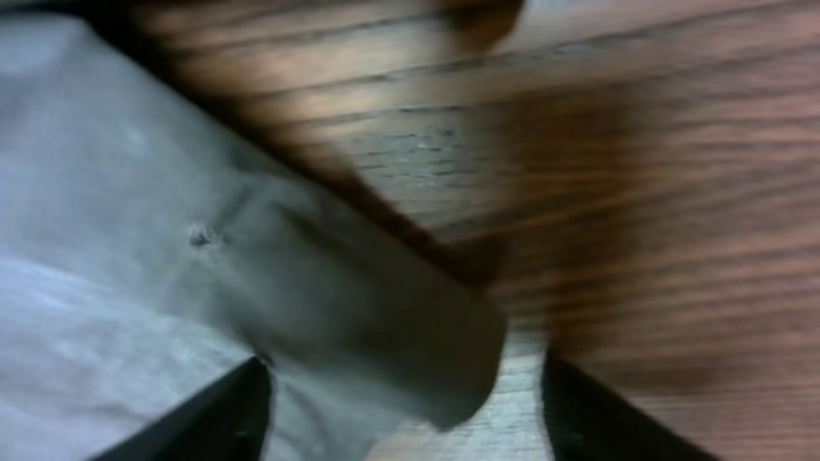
Q: Lining up with the grey fabric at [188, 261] — what's the left/right and up/down move for the gripper?
A: The alignment correction needed for the grey fabric in the gripper frame is 0.055 meters to the left and 0.020 meters up.
Q: Tell me the along-axis distance from the gripper's tips to the grey fabric.
A: The along-axis distance from the fingertips to the grey fabric works out to 0.020 meters.
